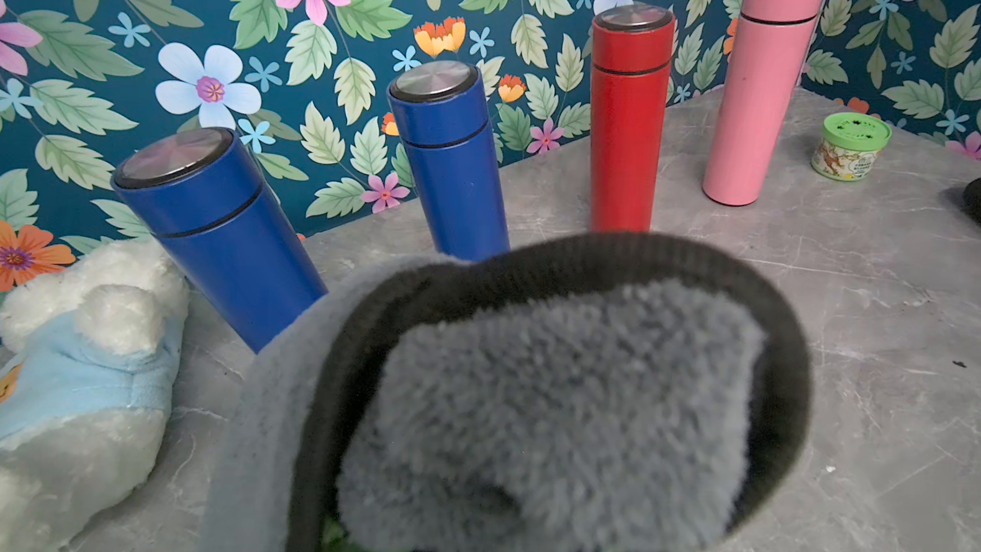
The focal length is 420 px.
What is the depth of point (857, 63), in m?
0.66
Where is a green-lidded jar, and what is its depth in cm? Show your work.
Location: (856, 133)
Opposite edges: (840, 180), (862, 114)
Size in the image = √((862 - 840)² + (180 - 114)²) = 70 px
Actual size ≈ 8.2 cm
Depth = focal length · actual size / size in the image = 420 · 8.2 / 70 = 49.2 cm
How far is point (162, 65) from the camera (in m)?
0.41
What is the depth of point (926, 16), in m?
0.57
